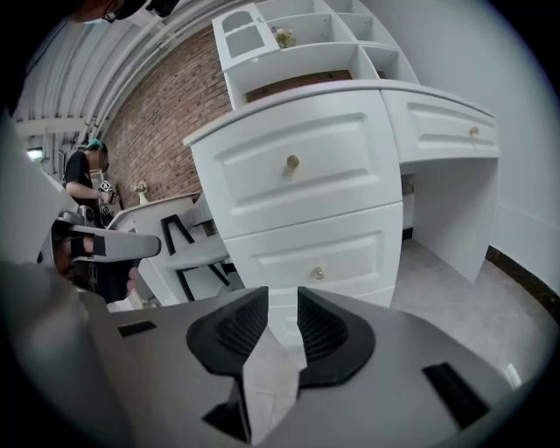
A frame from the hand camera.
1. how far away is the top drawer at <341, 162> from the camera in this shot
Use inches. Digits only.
7.8
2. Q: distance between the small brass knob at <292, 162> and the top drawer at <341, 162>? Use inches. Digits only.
3.4
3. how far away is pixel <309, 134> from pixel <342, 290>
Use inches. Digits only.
13.2
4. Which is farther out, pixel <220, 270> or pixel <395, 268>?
pixel <220, 270>
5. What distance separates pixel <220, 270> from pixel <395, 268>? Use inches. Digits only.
45.0
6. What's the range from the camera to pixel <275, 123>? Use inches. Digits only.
7.6
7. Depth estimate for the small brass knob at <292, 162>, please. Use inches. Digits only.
7.4
